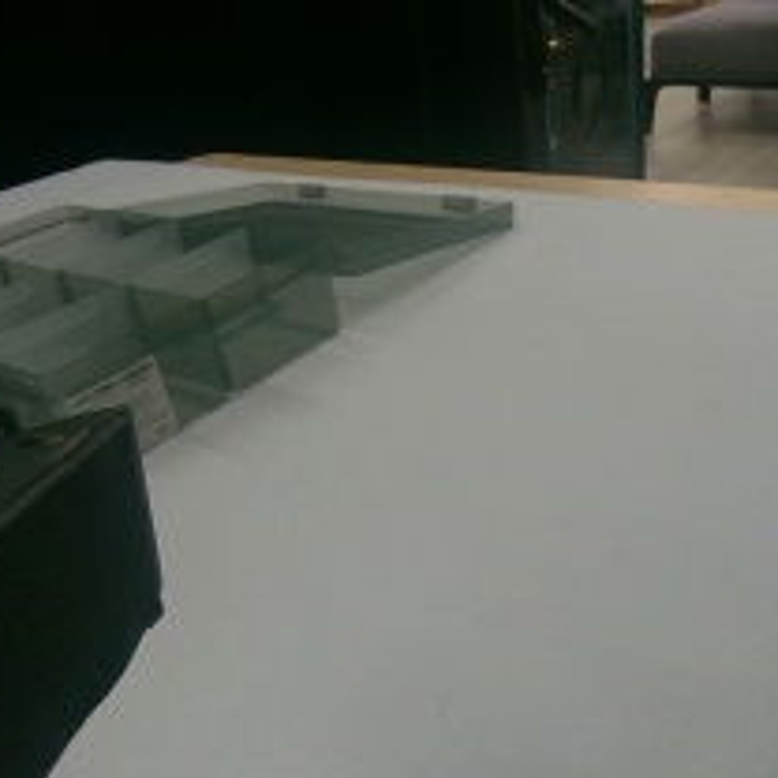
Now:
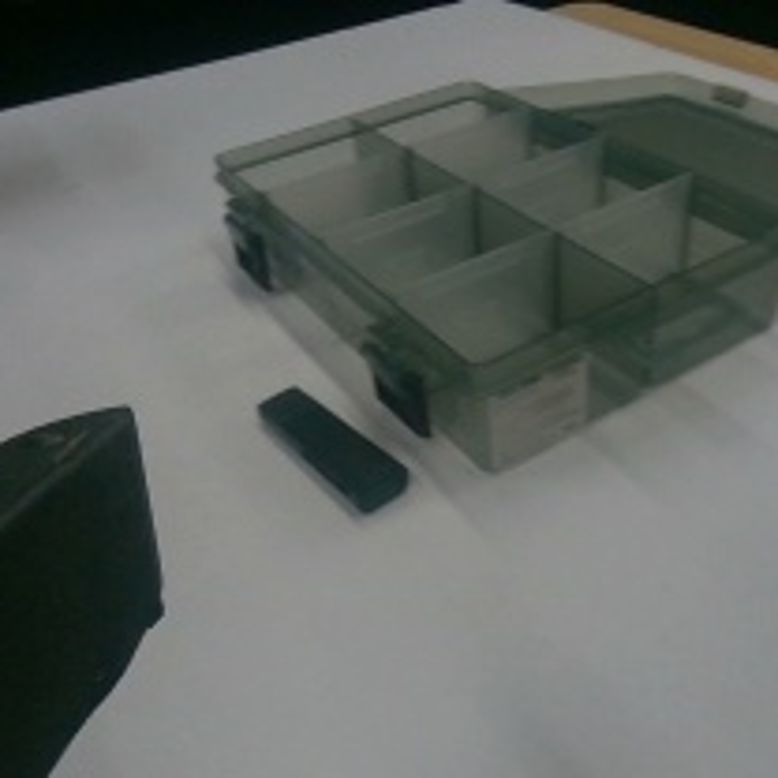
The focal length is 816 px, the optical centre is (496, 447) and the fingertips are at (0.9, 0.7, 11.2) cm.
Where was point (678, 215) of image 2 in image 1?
[245, 264]
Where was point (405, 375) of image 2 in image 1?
out of view
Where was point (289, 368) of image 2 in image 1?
out of view
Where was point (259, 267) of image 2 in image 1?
out of view
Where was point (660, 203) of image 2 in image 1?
[222, 256]
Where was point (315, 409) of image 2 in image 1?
out of view
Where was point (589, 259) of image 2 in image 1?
[153, 297]
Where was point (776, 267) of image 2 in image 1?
[319, 281]
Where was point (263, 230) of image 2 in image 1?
out of view
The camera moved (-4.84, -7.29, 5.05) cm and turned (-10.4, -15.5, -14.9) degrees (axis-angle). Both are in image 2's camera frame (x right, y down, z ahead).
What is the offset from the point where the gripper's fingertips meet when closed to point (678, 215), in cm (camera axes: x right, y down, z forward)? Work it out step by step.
Same point in image 1: (245, 264)
Lens distortion: small
With the camera's turn undone = (245, 264) rotated by (10.4, 15.5, 14.9) degrees = (539, 78)
Parallax in x = 539 - 678 = -139 px
Pixels from centre = 539 - 496 = 43 px
Depth = (focal length × move right - pixels from centre × move ahead) / parallax = (816 × (-4.84) - 43 × 5.05) / (-139) = (-3949.44 - 217.15) / (-139) = -4166.59 / (-139) = 30.0 cm
Right of the camera = (x - centre x) × depth / focal length = (678 - 496) × 30.0 / 816 = 6.7 cm
Down from the camera = (y - centre y) × depth / focal length = (215 - 447) × 30.0 / 816 = -8.5 cm
From the fingertips = (right, down, depth) - fingertips = (6.7, -8.5, 30.0) - (0.9, 0.7, 11.2) = (5.8, -9.2, 18.8) cm
Between the fingers? no
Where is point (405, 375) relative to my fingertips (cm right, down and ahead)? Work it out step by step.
Same point in image 1: out of view, so can't triangulate
Depth by eye ≈ 23.7 cm
Right of the camera = (x - centre x) × depth / focal length = (405 - 496) × 23.7 / 816 = -2.6 cm
Down from the camera = (y - centre y) × depth / focal length = (375 - 447) × 23.7 / 816 = -2.1 cm
From the fingertips = (right, down, depth) - fingertips = (-2.6, -2.1, 23.7) - (0.9, 0.7, 11.2) = (-3.5, -2.8, 12.5) cm
Between the fingers? no
